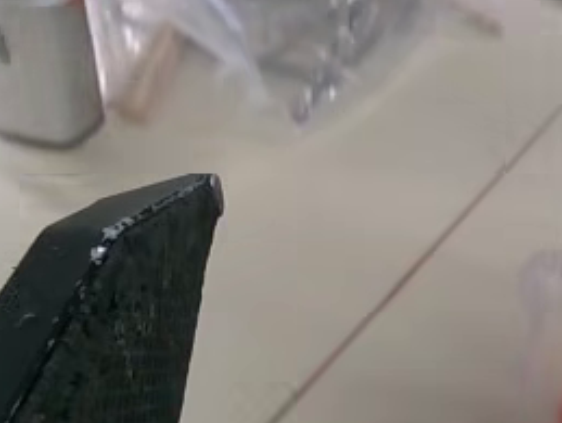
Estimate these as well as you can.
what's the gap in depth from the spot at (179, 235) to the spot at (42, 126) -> About 0.386 m.
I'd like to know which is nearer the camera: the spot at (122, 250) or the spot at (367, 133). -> It's the spot at (122, 250).
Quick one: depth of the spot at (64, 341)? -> 0.069 m from the camera.
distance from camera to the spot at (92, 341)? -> Roughly 0.073 m.
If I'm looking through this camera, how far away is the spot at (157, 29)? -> Its depth is about 0.491 m.
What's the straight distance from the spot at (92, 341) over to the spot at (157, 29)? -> The distance is about 0.436 m.
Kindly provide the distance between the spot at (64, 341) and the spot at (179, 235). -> Just about 0.026 m.
